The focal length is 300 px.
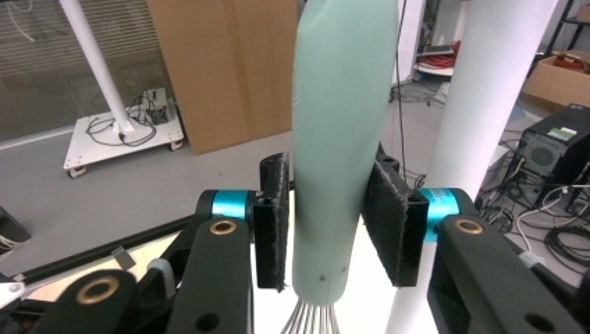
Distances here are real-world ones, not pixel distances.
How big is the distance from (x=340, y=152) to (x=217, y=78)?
1673mm

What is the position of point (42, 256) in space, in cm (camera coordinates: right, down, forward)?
(-108.7, 39.0, 129.0)

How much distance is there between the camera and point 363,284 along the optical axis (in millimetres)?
437

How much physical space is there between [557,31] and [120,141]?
3.149m

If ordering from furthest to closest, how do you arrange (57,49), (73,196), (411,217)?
(57,49)
(73,196)
(411,217)

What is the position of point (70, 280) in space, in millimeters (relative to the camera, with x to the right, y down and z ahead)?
(-372, 190, 497)

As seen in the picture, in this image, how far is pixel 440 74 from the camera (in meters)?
2.333

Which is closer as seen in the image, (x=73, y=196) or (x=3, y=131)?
(x=73, y=196)

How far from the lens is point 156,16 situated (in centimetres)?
135.6

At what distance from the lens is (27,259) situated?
4.205 ft

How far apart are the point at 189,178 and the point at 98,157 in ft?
1.854

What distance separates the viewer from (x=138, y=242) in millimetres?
1322

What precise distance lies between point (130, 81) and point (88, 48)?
47.7 centimetres

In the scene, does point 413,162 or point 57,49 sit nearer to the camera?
point 413,162

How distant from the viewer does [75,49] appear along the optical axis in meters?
1.938

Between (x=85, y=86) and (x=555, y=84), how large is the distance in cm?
310.3

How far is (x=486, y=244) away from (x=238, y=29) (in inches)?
65.33

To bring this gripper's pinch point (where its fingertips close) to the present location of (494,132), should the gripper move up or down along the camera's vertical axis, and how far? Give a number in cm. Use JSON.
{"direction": "up", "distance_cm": 1.7}

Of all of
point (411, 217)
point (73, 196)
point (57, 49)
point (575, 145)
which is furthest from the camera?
point (57, 49)

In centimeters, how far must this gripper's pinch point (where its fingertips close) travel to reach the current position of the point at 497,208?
149.5

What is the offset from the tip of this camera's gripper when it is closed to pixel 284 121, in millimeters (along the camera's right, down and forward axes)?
(-78, -292, 1847)

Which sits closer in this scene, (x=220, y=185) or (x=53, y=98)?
(x=220, y=185)

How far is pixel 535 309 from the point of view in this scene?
0.046 m

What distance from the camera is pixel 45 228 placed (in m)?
1.419

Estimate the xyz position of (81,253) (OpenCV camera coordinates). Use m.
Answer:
(-0.917, 0.377, 1.286)

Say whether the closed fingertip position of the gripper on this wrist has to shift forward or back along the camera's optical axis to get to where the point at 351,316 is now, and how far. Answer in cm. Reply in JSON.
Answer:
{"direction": "forward", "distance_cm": 28.7}

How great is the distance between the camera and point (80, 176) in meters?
1.721
